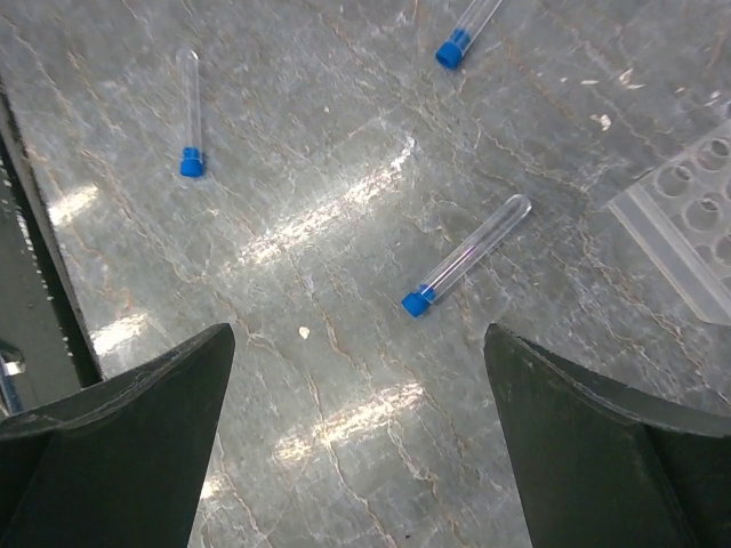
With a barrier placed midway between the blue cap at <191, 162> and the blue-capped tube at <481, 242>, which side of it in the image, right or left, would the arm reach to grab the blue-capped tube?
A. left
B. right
B

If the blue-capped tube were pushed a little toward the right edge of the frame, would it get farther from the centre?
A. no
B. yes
B

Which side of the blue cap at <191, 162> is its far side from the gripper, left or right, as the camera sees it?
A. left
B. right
A

